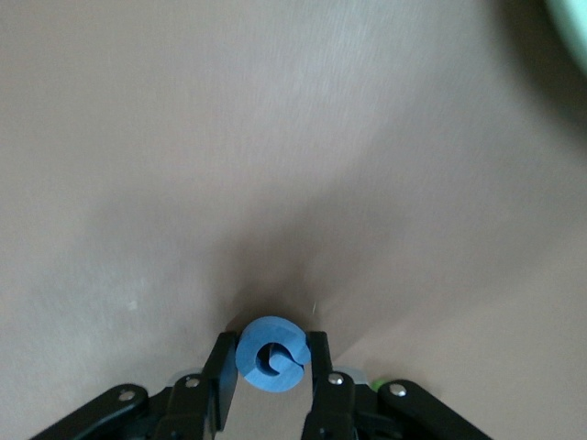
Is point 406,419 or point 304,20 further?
point 304,20

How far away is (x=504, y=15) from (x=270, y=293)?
0.15 metres

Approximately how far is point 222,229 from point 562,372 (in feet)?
0.57

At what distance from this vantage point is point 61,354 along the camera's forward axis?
0.516 feet

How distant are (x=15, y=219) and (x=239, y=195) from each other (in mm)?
94

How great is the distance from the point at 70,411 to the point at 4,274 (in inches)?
2.71

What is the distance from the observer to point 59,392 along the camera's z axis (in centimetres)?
16.0

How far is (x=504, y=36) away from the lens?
0.459 ft

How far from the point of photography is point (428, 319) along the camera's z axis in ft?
0.53

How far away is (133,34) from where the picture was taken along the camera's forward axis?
13.6 centimetres

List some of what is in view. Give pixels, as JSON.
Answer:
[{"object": "mint plate", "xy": [574, 17]}]

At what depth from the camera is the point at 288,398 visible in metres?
0.17

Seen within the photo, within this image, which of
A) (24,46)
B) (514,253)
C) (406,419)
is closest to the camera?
(406,419)

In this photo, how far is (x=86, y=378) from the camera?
0.523 ft

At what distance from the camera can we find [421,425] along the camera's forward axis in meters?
0.09

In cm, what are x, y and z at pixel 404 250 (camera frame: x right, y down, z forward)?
(4.7, 1.3, 15.5)

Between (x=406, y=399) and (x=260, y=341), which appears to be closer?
(x=406, y=399)

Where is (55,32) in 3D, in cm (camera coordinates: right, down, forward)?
(-9.2, -7.3, 13.5)
